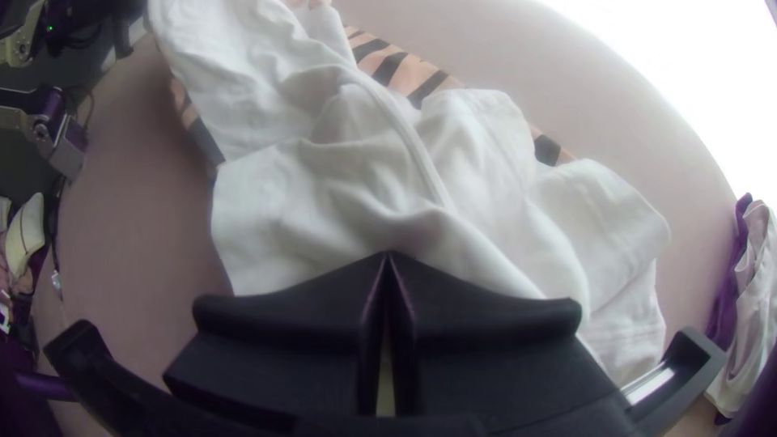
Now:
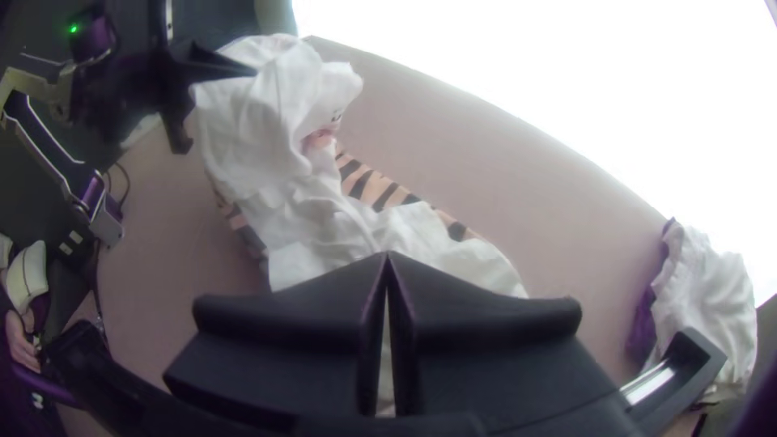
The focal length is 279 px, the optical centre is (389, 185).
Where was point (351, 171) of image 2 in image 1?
[375, 50]
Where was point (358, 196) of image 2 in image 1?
[386, 80]
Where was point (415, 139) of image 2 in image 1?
[467, 25]
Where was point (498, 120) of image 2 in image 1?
[569, 27]
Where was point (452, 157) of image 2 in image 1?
[521, 53]
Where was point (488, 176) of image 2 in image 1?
[570, 85]
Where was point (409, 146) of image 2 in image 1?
[460, 31]
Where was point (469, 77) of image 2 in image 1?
out of view
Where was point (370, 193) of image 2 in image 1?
[404, 79]
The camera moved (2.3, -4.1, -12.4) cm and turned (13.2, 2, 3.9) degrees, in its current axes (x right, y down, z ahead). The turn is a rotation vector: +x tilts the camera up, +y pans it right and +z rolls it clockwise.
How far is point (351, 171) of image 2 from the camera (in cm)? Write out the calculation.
In image 1: (375, 50)
Lens distortion: too large to triangulate
Depth ≈ 36.8 cm
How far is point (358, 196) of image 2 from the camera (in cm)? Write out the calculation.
In image 1: (386, 80)
Lens distortion: small
Without the rotation = (386, 80) rotated by (-13.2, -2, -3.9) degrees = (372, 149)
Shift in y = 149 − 196 = -47 px
Pixels from centre = 149 − 185 = -36 px
Depth = (focal length × move down − pixels from centre × move ahead) ÷ shift = (279 × (-4.1) − (-36) × (-12.4)) ÷ (-47) = (-1143.9 − 446.4) ÷ (-47) = -1590.3 ÷ (-47) = 33.8 cm
